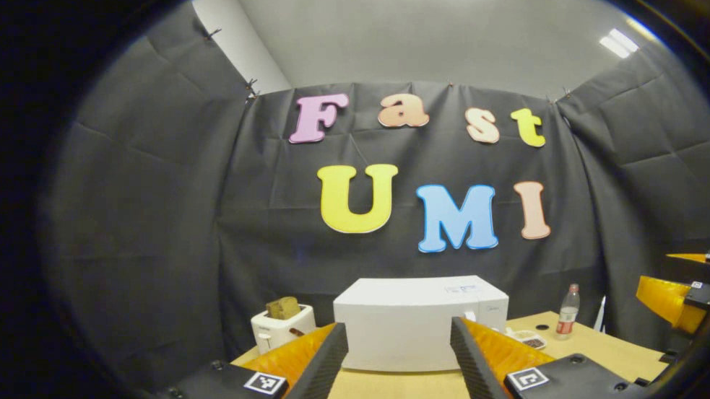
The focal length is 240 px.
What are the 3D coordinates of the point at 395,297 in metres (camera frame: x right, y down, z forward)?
(0.096, 0.282, 0.529)

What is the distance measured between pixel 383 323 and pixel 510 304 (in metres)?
0.69

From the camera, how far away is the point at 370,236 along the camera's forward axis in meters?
0.93

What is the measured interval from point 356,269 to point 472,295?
518mm

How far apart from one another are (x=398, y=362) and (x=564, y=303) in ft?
1.85

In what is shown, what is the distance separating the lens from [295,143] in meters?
1.10

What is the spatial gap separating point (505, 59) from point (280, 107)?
2282 millimetres

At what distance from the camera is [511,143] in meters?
1.00

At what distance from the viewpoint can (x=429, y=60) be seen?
2.08 meters

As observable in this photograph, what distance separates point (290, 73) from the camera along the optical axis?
245.2cm

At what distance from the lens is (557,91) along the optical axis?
1.58 metres

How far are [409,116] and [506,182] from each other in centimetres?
61.7

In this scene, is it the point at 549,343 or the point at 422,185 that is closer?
the point at 549,343

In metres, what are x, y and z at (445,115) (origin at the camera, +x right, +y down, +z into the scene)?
(0.454, -0.517, 1.083)

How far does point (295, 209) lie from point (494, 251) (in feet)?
2.95

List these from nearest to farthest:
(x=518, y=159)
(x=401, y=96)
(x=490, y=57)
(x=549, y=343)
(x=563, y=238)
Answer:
1. (x=549, y=343)
2. (x=563, y=238)
3. (x=518, y=159)
4. (x=401, y=96)
5. (x=490, y=57)

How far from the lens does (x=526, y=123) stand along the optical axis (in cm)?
103.4

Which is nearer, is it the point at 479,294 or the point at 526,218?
the point at 479,294

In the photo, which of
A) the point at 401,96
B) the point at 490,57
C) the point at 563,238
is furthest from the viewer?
the point at 490,57

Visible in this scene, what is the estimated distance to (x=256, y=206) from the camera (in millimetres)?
978

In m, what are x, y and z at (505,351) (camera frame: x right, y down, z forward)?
(0.069, 0.082, 0.069)

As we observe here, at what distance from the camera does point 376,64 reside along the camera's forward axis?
225.1 cm

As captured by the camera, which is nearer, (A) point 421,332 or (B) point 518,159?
(A) point 421,332
